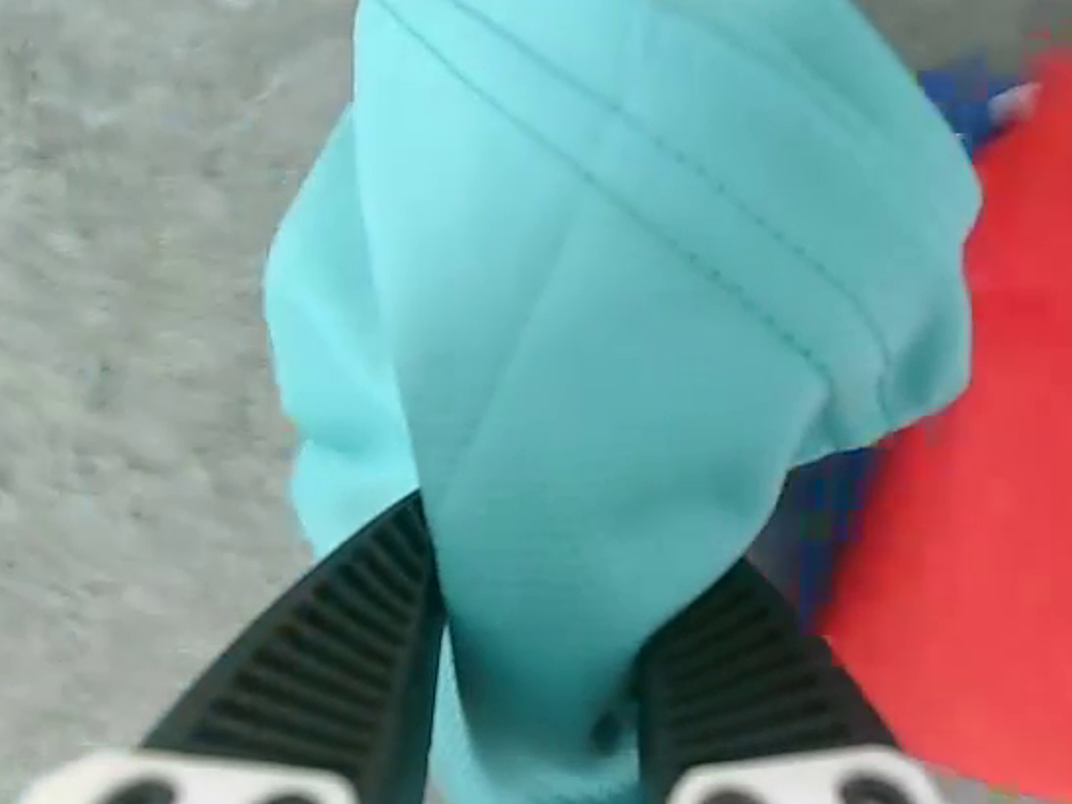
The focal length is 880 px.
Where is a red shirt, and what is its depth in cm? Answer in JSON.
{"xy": [1051, 452], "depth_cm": 20.9}
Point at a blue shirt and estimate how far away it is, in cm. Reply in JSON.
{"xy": [829, 510], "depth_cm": 21.7}
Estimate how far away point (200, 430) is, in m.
0.241
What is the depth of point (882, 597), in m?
0.214
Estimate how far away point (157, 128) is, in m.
0.227
